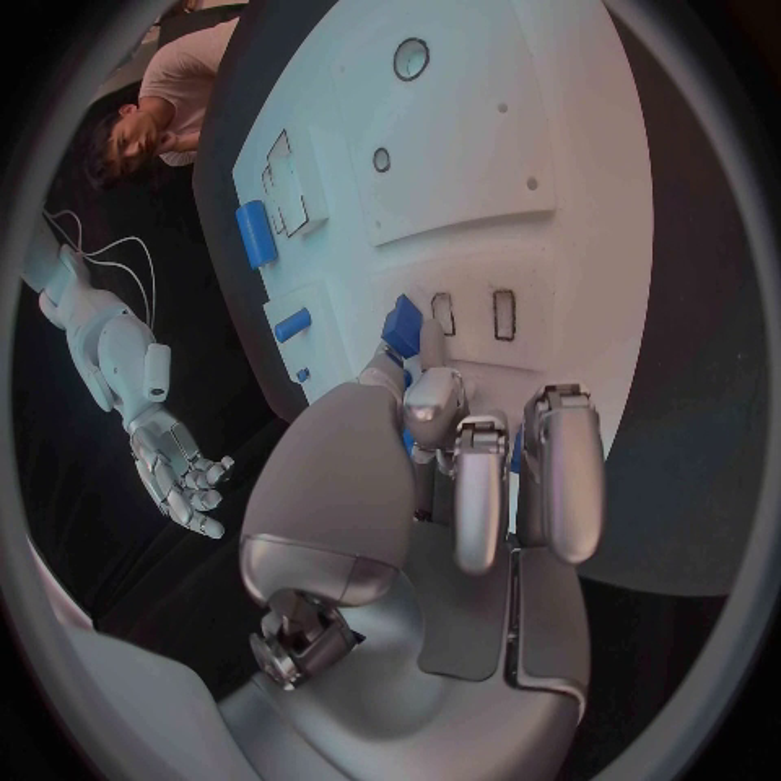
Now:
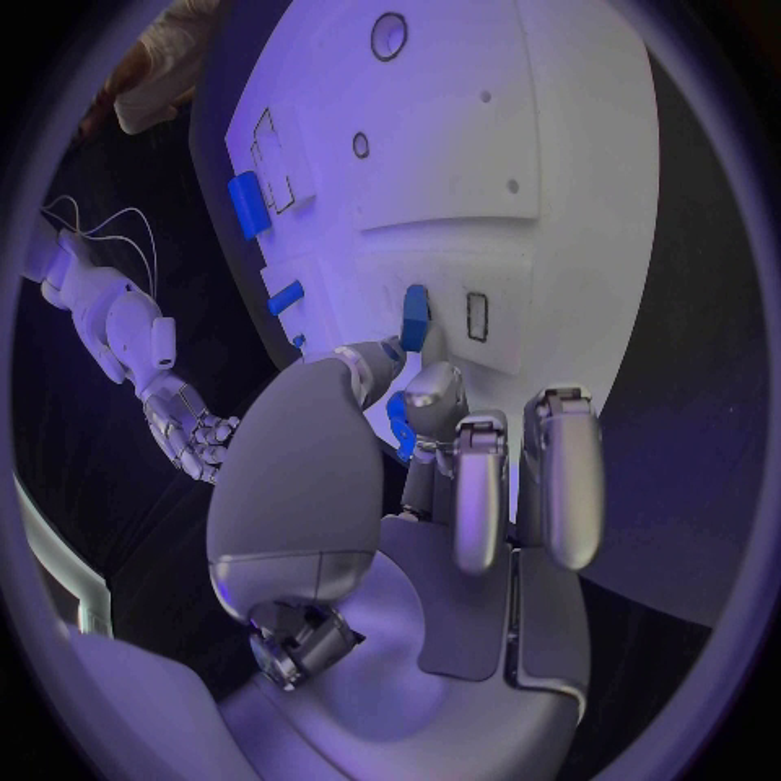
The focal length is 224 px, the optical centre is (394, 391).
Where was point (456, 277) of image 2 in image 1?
[480, 278]
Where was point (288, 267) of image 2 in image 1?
[293, 298]
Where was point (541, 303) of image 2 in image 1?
[563, 293]
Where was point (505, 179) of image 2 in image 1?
[524, 178]
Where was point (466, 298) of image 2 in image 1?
[492, 297]
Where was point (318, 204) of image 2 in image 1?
[330, 226]
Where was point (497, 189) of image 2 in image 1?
[516, 187]
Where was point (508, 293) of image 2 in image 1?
[533, 286]
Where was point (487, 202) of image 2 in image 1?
[509, 200]
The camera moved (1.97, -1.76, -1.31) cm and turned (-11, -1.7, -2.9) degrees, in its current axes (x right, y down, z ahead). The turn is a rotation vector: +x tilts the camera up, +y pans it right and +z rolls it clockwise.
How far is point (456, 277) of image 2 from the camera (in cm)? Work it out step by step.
Match in image 1: (480, 278)
Lens distortion: too large to triangulate
Depth ≈ 11.0 cm
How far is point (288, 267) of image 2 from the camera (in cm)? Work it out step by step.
Match in image 1: (293, 298)
Lens distortion: too large to triangulate
Depth ≈ 20.7 cm
